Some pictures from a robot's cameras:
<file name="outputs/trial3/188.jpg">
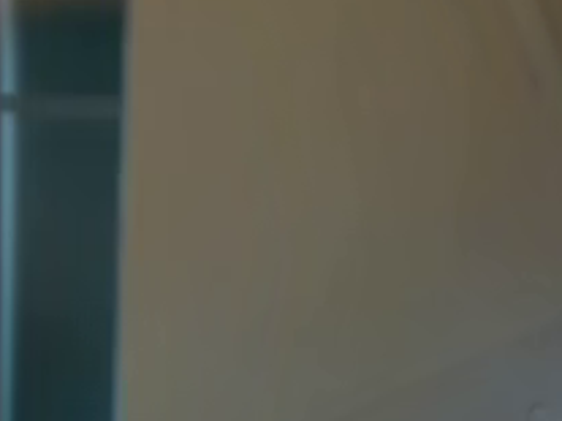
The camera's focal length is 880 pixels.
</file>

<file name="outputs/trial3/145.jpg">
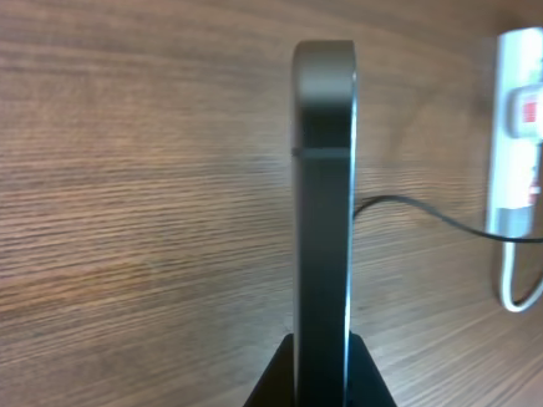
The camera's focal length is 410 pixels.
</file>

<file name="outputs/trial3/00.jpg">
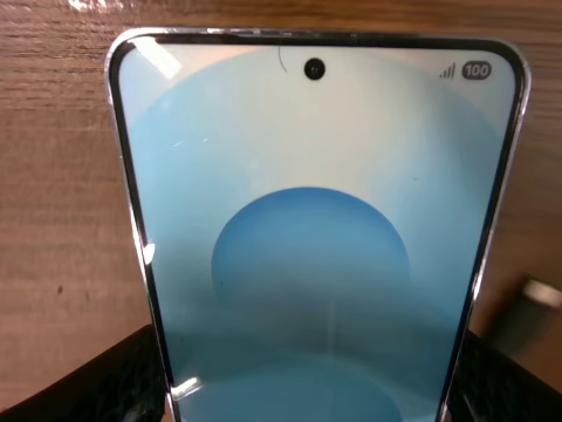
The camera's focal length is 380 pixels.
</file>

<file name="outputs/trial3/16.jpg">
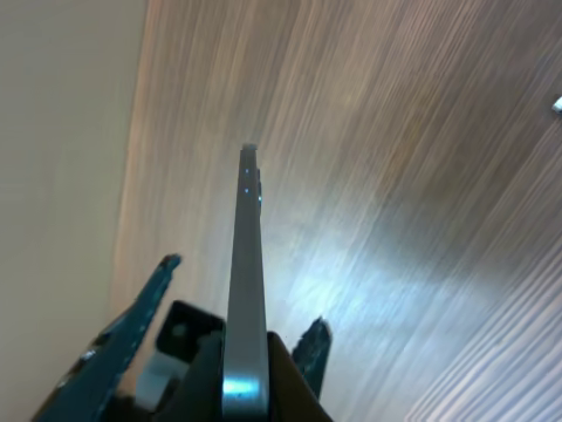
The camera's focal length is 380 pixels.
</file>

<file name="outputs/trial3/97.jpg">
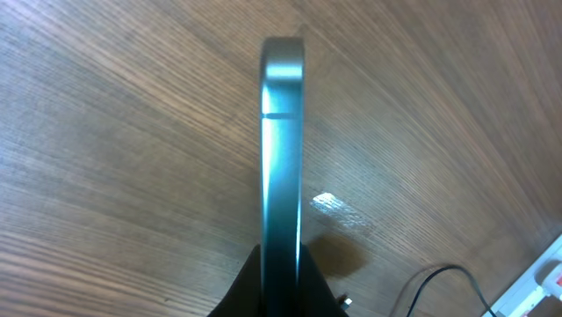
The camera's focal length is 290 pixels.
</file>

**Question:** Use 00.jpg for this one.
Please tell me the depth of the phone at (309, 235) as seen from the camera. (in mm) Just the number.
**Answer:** 76

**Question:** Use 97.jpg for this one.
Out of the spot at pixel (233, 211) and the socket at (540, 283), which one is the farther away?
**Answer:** socket at (540, 283)

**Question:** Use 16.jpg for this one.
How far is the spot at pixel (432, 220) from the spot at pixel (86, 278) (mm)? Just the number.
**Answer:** 570

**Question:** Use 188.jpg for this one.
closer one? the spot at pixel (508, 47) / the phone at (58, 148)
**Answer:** phone at (58, 148)

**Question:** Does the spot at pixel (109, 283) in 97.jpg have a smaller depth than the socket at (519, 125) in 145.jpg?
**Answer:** yes

